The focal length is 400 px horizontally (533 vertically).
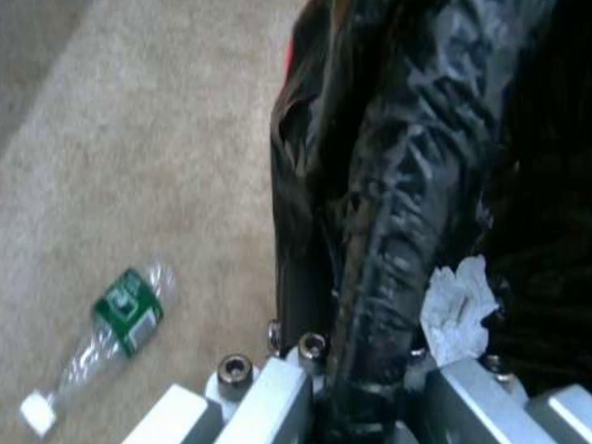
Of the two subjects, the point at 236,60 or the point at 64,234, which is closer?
the point at 64,234

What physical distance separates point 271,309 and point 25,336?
0.282 m

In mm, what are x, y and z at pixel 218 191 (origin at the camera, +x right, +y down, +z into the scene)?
(-114, -33, 585)

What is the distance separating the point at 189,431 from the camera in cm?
8.7

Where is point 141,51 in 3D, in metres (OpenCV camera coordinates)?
(-0.257, -0.212, 0.670)

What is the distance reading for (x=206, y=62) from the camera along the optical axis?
0.697m

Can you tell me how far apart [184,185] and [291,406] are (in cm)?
51.3

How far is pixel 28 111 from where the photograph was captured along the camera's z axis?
22.28 inches

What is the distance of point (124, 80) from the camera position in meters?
0.634

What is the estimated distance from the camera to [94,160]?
556 mm

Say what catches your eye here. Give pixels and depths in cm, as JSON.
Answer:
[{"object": "green-labelled bottle", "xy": [103, 334], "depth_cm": 40.9}]

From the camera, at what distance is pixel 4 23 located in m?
0.621

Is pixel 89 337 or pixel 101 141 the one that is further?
pixel 101 141

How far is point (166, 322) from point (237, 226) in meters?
0.144

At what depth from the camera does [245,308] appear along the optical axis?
514 millimetres

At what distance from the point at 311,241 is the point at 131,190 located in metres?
0.478

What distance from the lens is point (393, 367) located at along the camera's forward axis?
0.094m

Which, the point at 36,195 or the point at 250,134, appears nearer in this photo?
the point at 36,195
